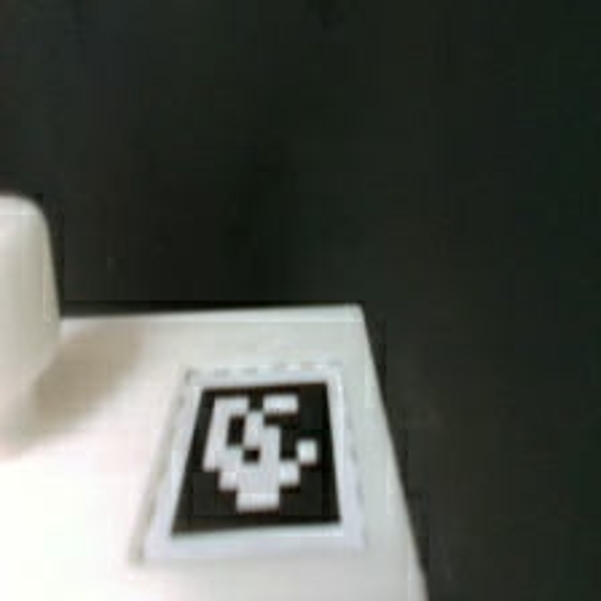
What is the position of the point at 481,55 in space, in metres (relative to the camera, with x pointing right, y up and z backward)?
(0.050, 0.039, -0.121)

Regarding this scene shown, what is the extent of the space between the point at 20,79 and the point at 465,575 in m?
0.172

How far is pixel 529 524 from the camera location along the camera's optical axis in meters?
0.155

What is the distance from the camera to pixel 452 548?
156mm

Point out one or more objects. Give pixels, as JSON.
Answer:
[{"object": "tray", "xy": [256, 454]}]

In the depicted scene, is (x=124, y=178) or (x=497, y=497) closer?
(x=124, y=178)

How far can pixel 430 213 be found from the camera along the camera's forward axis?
0.427ft

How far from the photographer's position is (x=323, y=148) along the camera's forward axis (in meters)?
0.125

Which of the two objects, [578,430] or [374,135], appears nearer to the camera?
[374,135]

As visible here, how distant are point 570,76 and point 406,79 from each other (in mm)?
48

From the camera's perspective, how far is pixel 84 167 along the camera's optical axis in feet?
0.405

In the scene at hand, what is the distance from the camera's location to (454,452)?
14.8 centimetres

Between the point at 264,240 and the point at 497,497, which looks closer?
the point at 264,240

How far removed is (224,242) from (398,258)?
5.4cm

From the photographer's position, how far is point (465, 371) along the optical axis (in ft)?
0.465

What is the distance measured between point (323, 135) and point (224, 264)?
3.8 cm

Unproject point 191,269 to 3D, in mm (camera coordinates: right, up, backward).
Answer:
(-35, 5, -131)

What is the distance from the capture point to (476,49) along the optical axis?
0.121m
